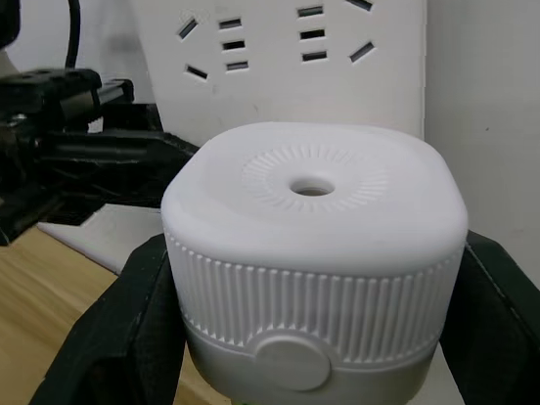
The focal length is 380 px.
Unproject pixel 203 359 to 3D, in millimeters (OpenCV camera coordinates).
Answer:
(-13, 31, 77)

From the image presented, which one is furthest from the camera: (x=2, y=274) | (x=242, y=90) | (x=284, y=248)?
(x=2, y=274)

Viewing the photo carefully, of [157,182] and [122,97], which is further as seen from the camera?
[122,97]

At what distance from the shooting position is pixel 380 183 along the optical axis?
0.074m

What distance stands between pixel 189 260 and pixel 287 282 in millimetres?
17

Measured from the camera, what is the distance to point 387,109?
0.111 meters

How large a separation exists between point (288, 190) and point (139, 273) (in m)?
0.033

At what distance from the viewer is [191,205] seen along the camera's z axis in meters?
0.068

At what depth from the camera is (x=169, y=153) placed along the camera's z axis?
0.122 metres

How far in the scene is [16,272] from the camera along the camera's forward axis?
46.8 cm

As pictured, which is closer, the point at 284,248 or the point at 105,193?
the point at 284,248

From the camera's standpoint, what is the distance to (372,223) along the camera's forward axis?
0.206 feet

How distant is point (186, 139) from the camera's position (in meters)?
0.128

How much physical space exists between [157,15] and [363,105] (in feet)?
0.219

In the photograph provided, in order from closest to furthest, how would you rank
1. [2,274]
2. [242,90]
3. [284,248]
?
1. [284,248]
2. [242,90]
3. [2,274]

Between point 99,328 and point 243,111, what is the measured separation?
0.078m

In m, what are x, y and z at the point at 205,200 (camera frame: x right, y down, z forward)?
(-0.012, 0.000, 0.069)

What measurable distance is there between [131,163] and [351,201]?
0.271ft

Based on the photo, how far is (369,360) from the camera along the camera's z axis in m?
0.067

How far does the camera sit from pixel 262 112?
11.9 cm

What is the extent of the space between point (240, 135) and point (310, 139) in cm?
1.8

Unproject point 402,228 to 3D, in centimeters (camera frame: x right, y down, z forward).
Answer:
(2.1, 0.4, 6.2)

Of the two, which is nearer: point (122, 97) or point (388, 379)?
point (388, 379)
